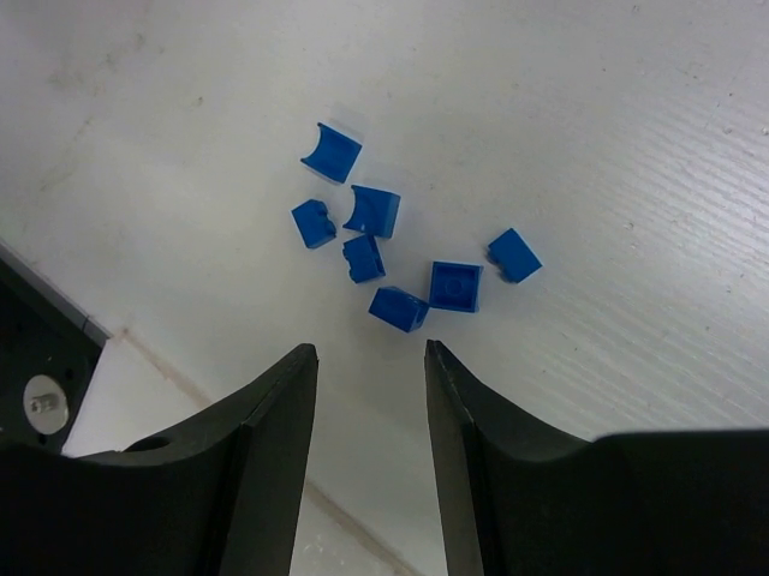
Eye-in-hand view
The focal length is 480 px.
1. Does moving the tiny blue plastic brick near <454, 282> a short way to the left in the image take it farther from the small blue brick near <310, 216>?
no
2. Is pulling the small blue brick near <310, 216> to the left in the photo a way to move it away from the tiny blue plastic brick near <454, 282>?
yes
